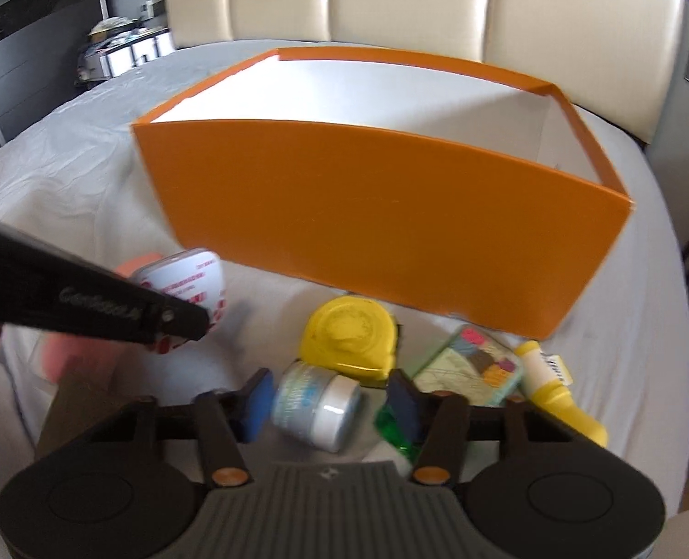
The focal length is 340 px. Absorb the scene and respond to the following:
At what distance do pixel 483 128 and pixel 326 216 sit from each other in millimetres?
230

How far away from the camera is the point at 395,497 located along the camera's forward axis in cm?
4.9

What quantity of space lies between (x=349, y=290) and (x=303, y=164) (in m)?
0.09

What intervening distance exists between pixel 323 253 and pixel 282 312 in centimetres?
4.8

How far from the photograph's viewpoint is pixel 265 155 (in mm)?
168

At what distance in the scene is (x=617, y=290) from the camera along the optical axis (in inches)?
8.97

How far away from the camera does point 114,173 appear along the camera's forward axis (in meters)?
0.37

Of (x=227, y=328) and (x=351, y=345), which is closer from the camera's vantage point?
(x=351, y=345)

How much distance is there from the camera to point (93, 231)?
28.8cm

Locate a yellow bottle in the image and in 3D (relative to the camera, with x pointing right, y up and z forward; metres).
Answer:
(548, 390), at (0.111, -0.058, 0.155)

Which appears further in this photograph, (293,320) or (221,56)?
(221,56)

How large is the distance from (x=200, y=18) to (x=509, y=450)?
63.34 inches

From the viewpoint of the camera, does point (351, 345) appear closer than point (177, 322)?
No

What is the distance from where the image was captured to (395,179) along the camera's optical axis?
0.505 ft

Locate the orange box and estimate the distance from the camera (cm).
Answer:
[383,207], 16.8 cm

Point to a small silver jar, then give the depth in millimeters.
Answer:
(314, 408), 146 millimeters

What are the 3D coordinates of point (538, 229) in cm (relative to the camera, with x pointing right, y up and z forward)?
(9.2, 2.4, 14.3)

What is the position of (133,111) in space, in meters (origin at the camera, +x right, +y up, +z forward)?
(-0.440, 0.363, 0.562)

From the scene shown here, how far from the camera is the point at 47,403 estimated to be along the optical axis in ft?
0.53

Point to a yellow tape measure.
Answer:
(347, 335)

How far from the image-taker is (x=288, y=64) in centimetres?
31.9

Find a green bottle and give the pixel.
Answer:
[395, 430]
